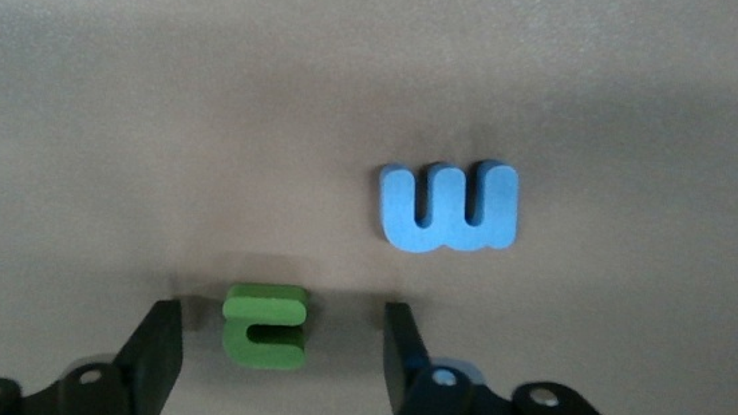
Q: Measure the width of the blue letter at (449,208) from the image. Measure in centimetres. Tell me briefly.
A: Best guess: 2.3 cm.
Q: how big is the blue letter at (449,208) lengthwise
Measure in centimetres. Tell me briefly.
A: It's 3.7 cm long.
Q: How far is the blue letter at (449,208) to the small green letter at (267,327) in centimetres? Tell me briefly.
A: approx 6.5 cm
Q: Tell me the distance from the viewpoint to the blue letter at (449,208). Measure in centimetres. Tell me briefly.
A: That's 14.0 cm.
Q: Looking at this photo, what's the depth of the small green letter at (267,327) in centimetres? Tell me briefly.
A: About 15.5 cm from the camera.
